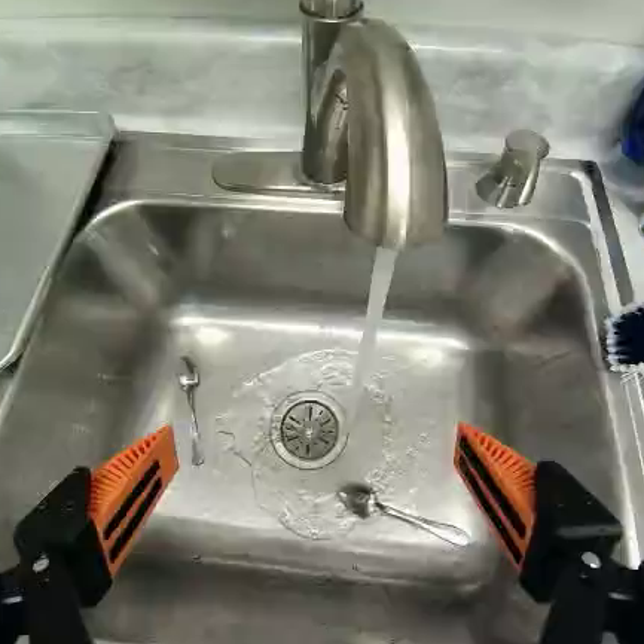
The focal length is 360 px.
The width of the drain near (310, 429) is 10.2 cm.
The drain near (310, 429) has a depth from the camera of 51.7 cm.
